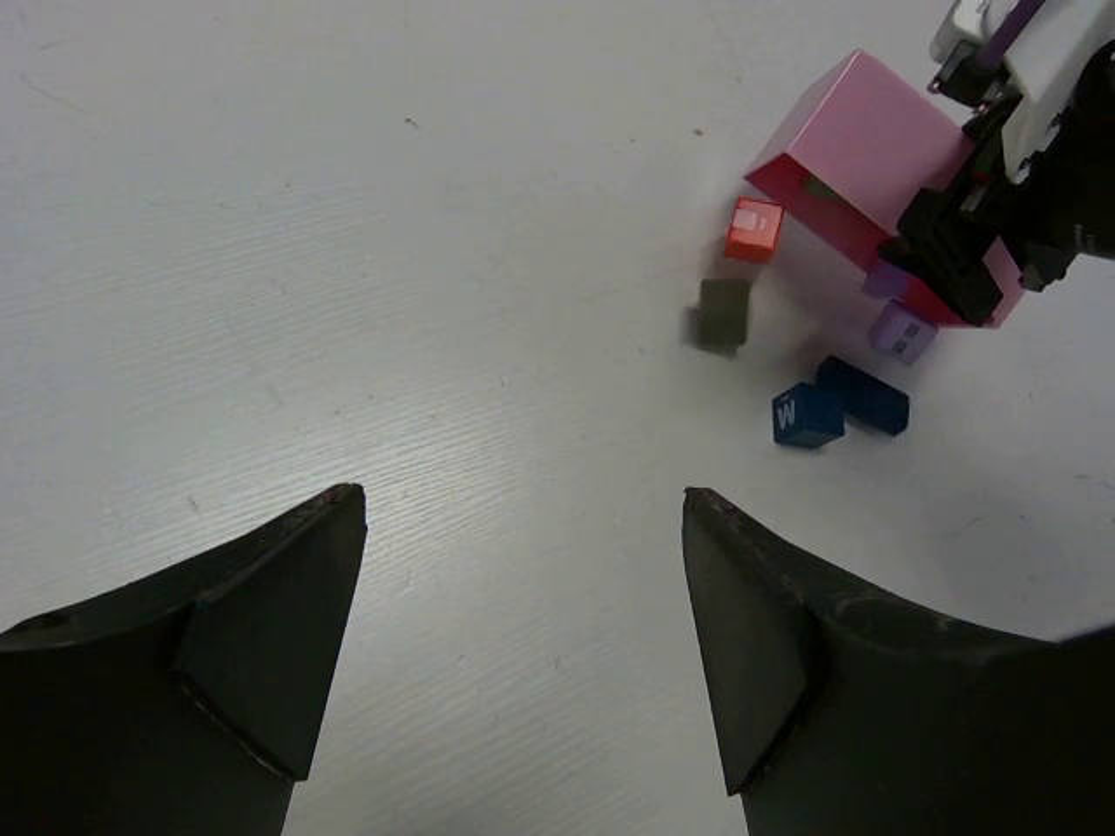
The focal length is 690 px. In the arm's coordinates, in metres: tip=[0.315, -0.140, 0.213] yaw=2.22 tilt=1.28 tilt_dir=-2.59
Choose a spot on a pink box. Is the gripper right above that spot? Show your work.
Pink box: pixel (864, 134)
Where the gripper would land: (406, 609)
Error right in the image ≈ 0.217 m
Error up in the image ≈ 0.252 m
Image right, in the arm's axes = (cos(yaw), sin(yaw)) = (cos(2.22), sin(2.22)) = (-0.605, 0.797)
Image up, in the arm's axes = (-sin(yaw), cos(yaw)) = (-0.797, -0.605)
Move = error right × image right + error up × image up = 0.217 × (-0.605, 0.797) + 0.252 × (-0.797, -0.605) = (-0.332, 0.020) m
Target = tip + move = (0.315, -0.140) + (-0.332, 0.020) = (-0.017, -0.120) m
Length of the move = √((-0.332)² + 0.020²) = 0.333 m
Lined up (within 0.02 m)? 0.333 ≥ 0.02, so no
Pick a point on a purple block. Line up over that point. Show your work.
Purple block: pixel (899, 335)
Where the gripper would land: (406, 609)
Error right in the image ≈ 0.304 m
Error up in the image ≈ 0.186 m
Image right, in the arm's axes = (cos(yaw), sin(yaw)) = (cos(2.22), sin(2.22)) = (-0.605, 0.797)
Image up, in the arm's axes = (-sin(yaw), cos(yaw)) = (-0.797, -0.605)
Move = error right × image right + error up × image up = 0.304 × (-0.605, 0.797) + 0.186 × (-0.797, -0.605) = (-0.332, 0.130) m
Target = tip + move = (0.315, -0.140) + (-0.332, 0.130) = (-0.017, -0.010) m
Length of the move = √((-0.332)² + 0.130²) = 0.357 m
Lined up already (within 0.02 m)? 0.357 ≥ 0.02, so no
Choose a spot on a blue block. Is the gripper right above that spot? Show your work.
Blue block: pixel (807, 413)
Where the gripper would land: (406, 609)
Error right in the image ≈ 0.218 m
Error up in the image ≈ 0.117 m
Image right, in the arm's axes = (cos(yaw), sin(yaw)) = (cos(2.22), sin(2.22)) = (-0.605, 0.797)
Image up, in the arm's axes = (-sin(yaw), cos(yaw)) = (-0.797, -0.605)
Move = error right × image right + error up × image up = 0.218 × (-0.605, 0.797) + 0.117 × (-0.797, -0.605) = (-0.225, 0.103) m
Target = tip + move = (0.315, -0.140) + (-0.225, 0.103) = (0.090, -0.037) m
Length of the move = √((-0.225)² + 0.103²) = 0.247 m
Lined up (within 0.02 m)? 0.247 ≥ 0.02, so no
